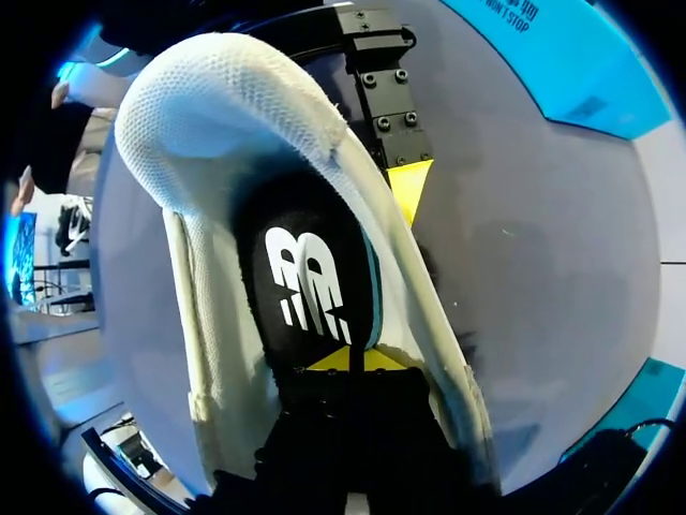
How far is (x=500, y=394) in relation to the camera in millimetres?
127

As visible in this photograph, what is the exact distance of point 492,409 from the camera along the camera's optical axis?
127mm

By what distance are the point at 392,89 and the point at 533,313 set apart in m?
0.165

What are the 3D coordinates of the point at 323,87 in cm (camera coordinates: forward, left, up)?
(13.6, 2.7, 13.8)

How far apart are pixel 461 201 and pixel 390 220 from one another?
94 millimetres

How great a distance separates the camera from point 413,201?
0.092m

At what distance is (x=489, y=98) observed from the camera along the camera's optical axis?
12.5 cm

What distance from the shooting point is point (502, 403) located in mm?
126

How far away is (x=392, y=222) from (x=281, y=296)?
0.260 ft

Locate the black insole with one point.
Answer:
(306, 279)

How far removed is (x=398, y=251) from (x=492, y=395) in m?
0.151

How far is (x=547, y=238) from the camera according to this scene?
0.405 ft

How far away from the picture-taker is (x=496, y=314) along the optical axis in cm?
12.8

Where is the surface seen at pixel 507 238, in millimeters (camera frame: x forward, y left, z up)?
(127, -101, 17)

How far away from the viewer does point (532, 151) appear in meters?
0.123
